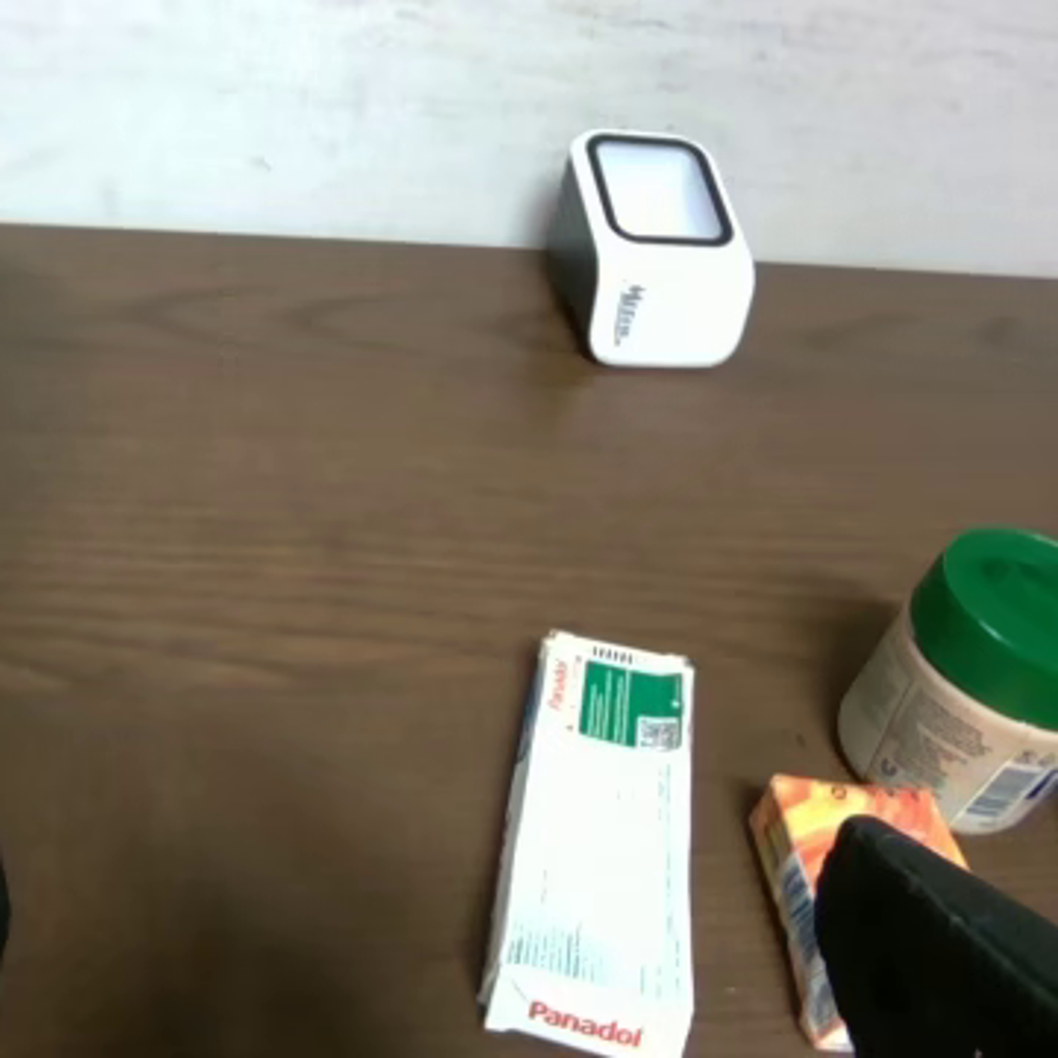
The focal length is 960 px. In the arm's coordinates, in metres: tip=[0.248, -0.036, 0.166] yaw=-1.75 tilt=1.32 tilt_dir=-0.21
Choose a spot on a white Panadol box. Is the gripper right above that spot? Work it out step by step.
White Panadol box: at (592, 936)
Spot straight below the gripper: below the picture
Error right in the picture ≈ 0.069 m
Error up in the picture ≈ 0.073 m
Picture right, in the arm's axes = (cos(yaw), sin(yaw)) = (cos(-1.75), sin(-1.75)) = (-0.178, -0.984)
Picture up, in the arm's axes = (-sin(yaw), cos(yaw)) = (0.984, -0.178)
Move = error right × picture right + error up × picture up = 0.069 × (-0.178, -0.984) + 0.073 × (0.984, -0.178) = (0.060, -0.081) m
Goal = tip + move = (0.248, -0.036) + (0.060, -0.081) = (0.308, -0.117) m
Length of the move = √(0.060² + (-0.081)²) = 0.101 m
Lined up (within 0.02 m)? 0.101 ≥ 0.02, so no
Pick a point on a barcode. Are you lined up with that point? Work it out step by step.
Barcode: at (1015, 777)
Spot straight below the gripper: below the picture
Error right in the picture ≈ 0.203 m
Error up in the picture ≈ 0.121 m
Picture right, in the arm's axes = (cos(yaw), sin(yaw)) = (cos(-1.75), sin(-1.75)) = (-0.178, -0.984)
Picture up, in the arm's axes = (-sin(yaw), cos(yaw)) = (0.984, -0.178)
Move = error right × picture right + error up × picture up = 0.203 × (-0.178, -0.984) + 0.121 × (0.984, -0.178) = (0.083, -0.221) m
Goal = tip + move = (0.248, -0.036) + (0.083, -0.221) = (0.331, -0.257) m
Length of the move = √(0.083² + (-0.221)²) = 0.236 m
Lined up (within 0.02 m)? 0.236 ≥ 0.02, so no
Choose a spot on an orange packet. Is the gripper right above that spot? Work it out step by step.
Orange packet: at (806, 806)
Spot straight below the gripper: below the picture
Error right in the picture ≈ 0.140 m
Error up in the picture ≈ 0.115 m
Picture right, in the arm's axes = (cos(yaw), sin(yaw)) = (cos(-1.75), sin(-1.75)) = (-0.178, -0.984)
Picture up, in the arm's axes = (-sin(yaw), cos(yaw)) = (0.984, -0.178)
Move = error right × picture right + error up × picture up = 0.140 × (-0.178, -0.984) + 0.115 × (0.984, -0.178) = (0.088, -0.158) m
Goal = tip + move = (0.248, -0.036) + (0.088, -0.158) = (0.336, -0.194) m
Length of the move = √(0.088² + (-0.158)²) = 0.181 m
Lined up (within 0.02 m)? 0.181 ≥ 0.02, so no
